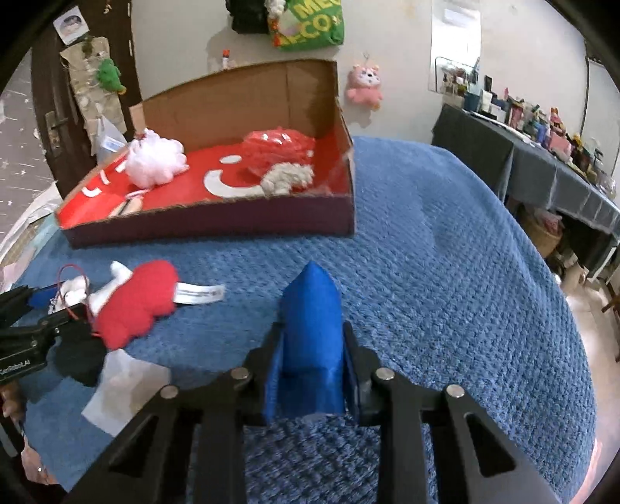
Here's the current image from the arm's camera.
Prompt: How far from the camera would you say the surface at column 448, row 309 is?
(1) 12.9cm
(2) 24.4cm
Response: (1) 12.9cm

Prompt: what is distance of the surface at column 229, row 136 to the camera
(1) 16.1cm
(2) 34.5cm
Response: (2) 34.5cm

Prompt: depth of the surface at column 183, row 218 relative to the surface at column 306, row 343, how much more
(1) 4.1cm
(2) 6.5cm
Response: (2) 6.5cm

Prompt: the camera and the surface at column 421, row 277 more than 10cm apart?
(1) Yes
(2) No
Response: (1) Yes

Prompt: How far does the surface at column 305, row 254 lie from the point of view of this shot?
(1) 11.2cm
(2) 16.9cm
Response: (2) 16.9cm

